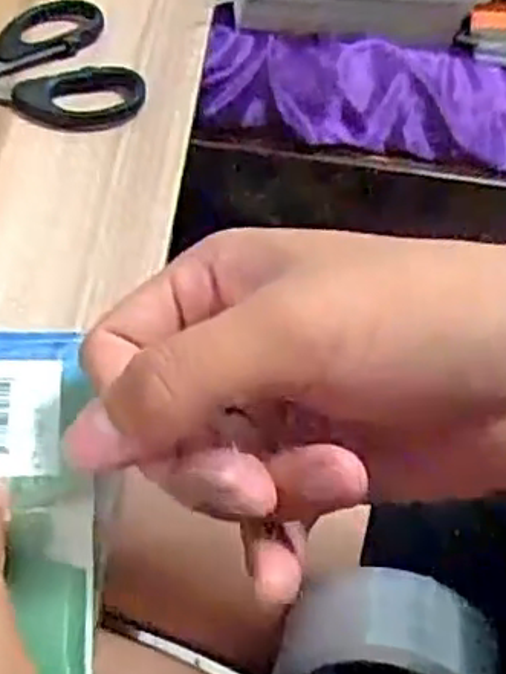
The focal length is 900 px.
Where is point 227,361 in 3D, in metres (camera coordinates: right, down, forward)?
(-0.006, 0.005, 0.204)

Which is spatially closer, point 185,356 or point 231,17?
point 185,356

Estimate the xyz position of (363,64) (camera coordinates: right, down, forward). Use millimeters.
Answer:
(104, -260, 868)

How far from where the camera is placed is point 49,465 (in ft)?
0.84

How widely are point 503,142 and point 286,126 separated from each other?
0.21 metres

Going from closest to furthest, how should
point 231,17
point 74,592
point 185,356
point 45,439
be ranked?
point 185,356
point 74,592
point 45,439
point 231,17

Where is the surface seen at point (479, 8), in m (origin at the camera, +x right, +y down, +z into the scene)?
(0.215, -0.315, 0.880)

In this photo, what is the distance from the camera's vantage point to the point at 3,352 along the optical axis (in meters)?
0.27

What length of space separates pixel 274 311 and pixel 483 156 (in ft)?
2.42

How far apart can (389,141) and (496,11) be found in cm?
16.1

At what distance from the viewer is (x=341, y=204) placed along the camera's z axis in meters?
0.91

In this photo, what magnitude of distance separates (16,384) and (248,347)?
0.308ft

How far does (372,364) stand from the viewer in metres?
0.21

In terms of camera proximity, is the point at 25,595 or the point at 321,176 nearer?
the point at 25,595

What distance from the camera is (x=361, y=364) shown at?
0.684ft

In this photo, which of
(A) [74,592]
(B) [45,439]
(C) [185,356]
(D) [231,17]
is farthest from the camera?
(D) [231,17]

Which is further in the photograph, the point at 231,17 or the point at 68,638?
the point at 231,17

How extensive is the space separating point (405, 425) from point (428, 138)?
70.6 cm

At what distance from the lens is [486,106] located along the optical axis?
87.8 centimetres

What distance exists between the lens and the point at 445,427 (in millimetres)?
225

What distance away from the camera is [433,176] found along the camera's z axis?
0.90 metres

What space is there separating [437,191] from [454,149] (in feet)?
0.15

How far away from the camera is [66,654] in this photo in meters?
0.22
